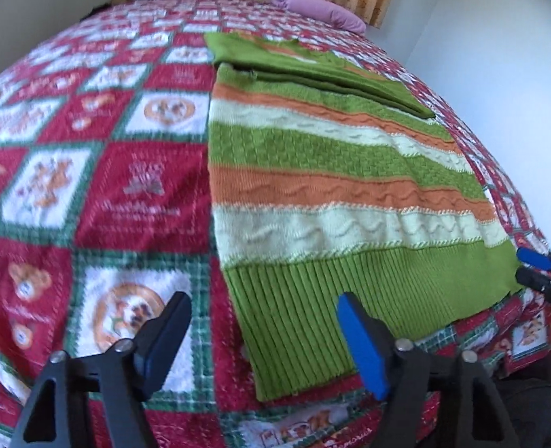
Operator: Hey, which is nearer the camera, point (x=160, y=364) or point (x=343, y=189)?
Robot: Point (x=160, y=364).
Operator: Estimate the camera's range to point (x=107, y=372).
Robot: 5.1 centimeters.
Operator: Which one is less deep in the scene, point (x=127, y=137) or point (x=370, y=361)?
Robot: Point (x=370, y=361).
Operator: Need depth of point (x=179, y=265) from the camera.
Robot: 13.8 centimeters.
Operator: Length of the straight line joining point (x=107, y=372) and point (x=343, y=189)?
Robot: 18.9 centimeters.
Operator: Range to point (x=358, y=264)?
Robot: 16.1 centimeters.
